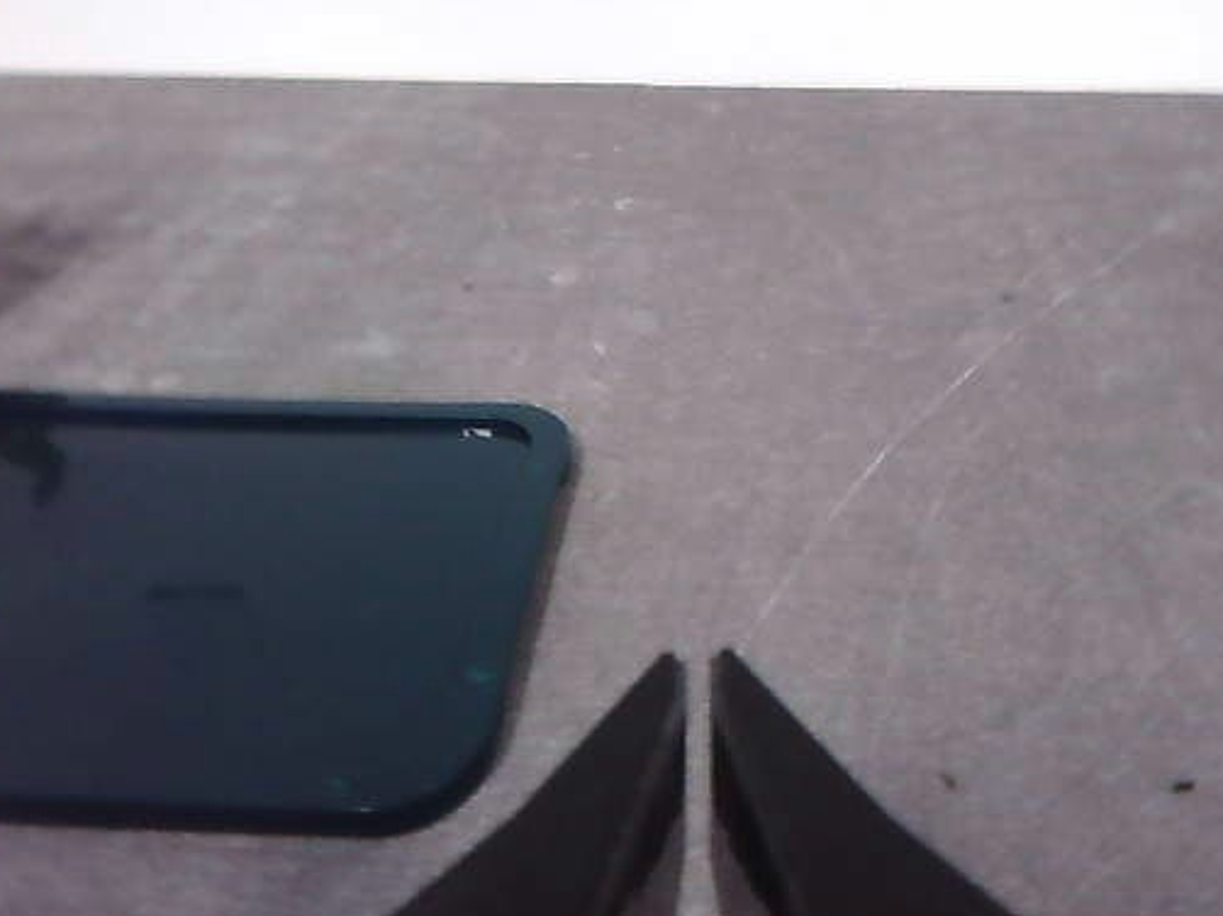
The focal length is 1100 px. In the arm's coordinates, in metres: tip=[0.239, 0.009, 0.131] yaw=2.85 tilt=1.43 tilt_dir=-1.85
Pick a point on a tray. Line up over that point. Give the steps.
Tray: pixel (186, 598)
Spot straight below the gripper: below the picture
Error right in the picture ≈ -0.145 m
Error up in the picture ≈ 0.145 m
Picture right, in the arm's axes = (cos(yaw), sin(yaw)) = (cos(2.85), sin(2.85)) = (-0.958, 0.287)
Picture up, in the arm's axes = (-sin(yaw), cos(yaw)) = (-0.287, -0.958)
Move = error right × picture right + error up × picture up = -0.145 × (-0.958, 0.287) + 0.145 × (-0.287, -0.958) = (0.097, -0.181) m
Target = tip + move = (0.239, 0.009) + (0.097, -0.181) = (0.336, -0.172) m
Length of the move = √(0.097² + (-0.181)²) = 0.205 m
Lined up to begin with (within 0.02 m)? 0.205 ≥ 0.02, so no
